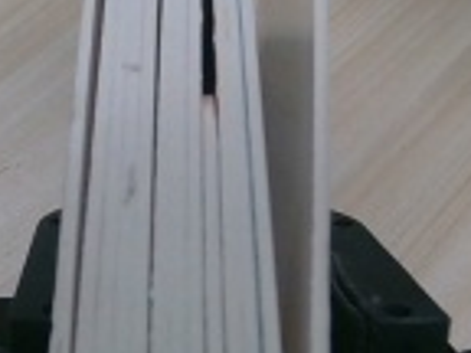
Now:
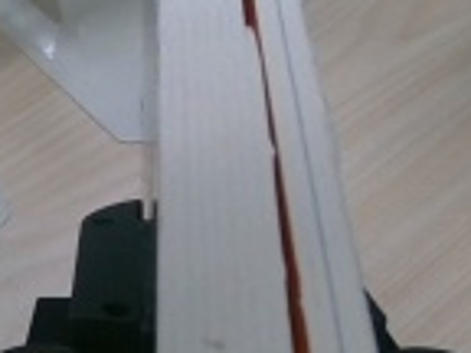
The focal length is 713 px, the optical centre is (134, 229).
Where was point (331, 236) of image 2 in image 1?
moved
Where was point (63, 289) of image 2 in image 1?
out of view
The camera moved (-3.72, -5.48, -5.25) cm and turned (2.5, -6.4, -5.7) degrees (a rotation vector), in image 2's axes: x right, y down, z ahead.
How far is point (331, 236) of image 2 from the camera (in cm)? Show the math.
In image 1: it moved, so can't triangulate
Estimated depth ≈ 7.7 cm
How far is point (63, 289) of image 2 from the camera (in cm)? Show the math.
In image 1: out of view, so can't triangulate
Estimated depth ≈ 28.0 cm
